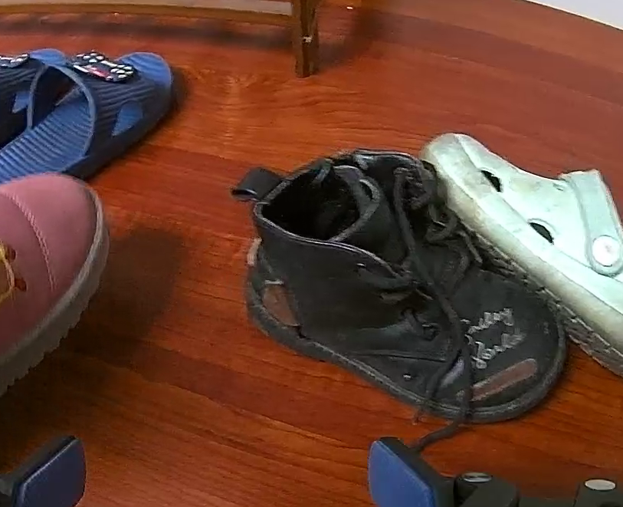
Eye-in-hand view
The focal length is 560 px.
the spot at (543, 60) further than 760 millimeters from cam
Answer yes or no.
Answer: no
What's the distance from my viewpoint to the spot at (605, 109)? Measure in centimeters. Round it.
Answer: 44 centimeters
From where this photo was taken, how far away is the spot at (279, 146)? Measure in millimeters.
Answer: 394 millimeters
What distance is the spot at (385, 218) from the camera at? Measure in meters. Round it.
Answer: 0.24 meters
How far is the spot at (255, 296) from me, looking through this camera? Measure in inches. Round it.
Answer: 11 inches
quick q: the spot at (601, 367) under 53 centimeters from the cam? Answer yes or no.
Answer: yes
